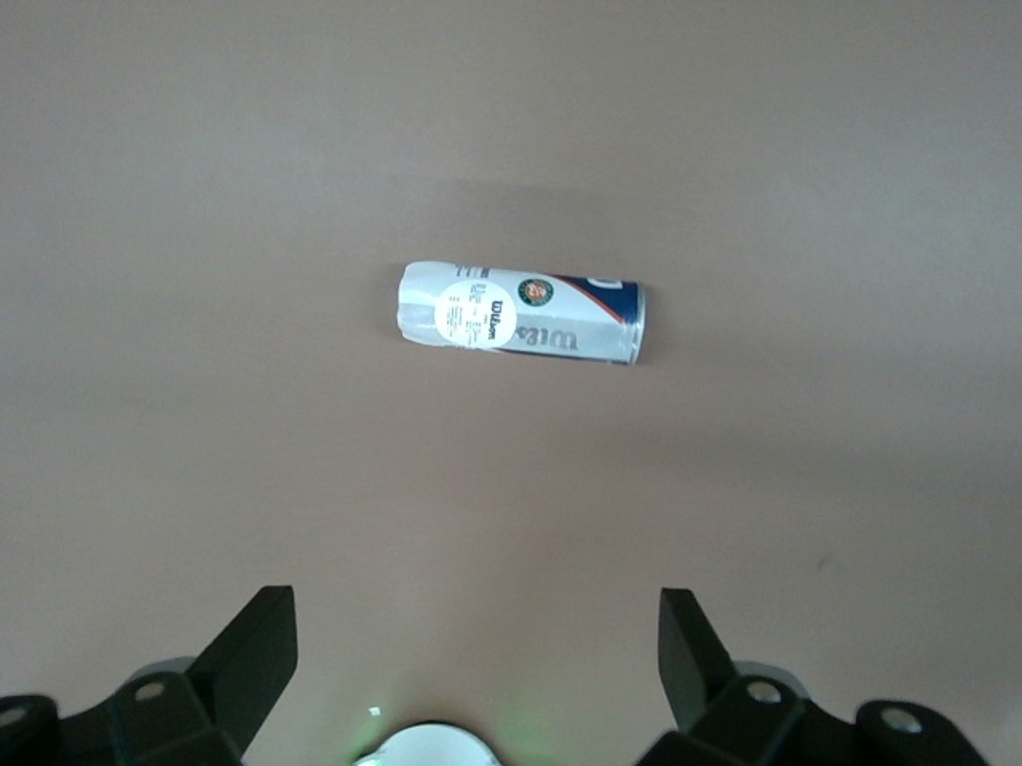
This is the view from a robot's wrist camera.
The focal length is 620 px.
(1) To grasp the can, what opening width is needed? Report lengths in millimeters. Format: JSON
Solution: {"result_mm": 67}
(2) What size is the can along its longest edge? Report lengths in millimeters. Format: JSON
Solution: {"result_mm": 203}
